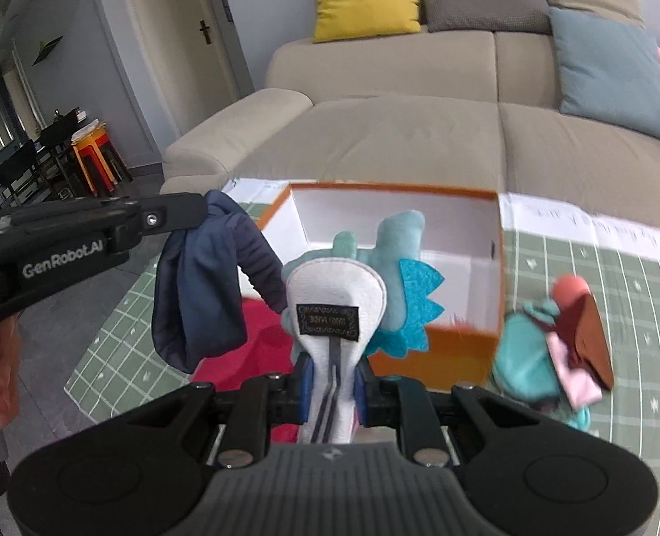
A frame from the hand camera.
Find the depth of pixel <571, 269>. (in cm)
Pixel <571, 269> lies at roughly 39.9 centimeters from the camera.
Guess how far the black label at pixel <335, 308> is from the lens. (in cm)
Looking through the camera, the black label at pixel <335, 308> is about 13.0 centimeters away.
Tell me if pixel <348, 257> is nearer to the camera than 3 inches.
No
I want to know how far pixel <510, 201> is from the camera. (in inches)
Measured from the camera, pixel <510, 201> is 21.2 inches away.
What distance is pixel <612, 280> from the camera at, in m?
In camera coordinates, pixel <612, 280> has a depth of 0.363 meters.
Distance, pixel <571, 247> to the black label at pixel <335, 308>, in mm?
The distance separating pixel <571, 247> and the black label at pixel <335, 308> is roughly 485 millimeters.
